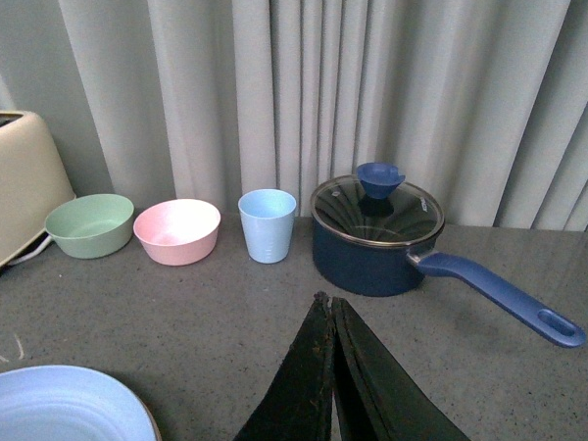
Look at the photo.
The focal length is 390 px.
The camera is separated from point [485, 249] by fifty-eight centimetres.
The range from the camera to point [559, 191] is fifty-nine centimetres.
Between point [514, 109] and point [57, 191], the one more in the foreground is point [514, 109].
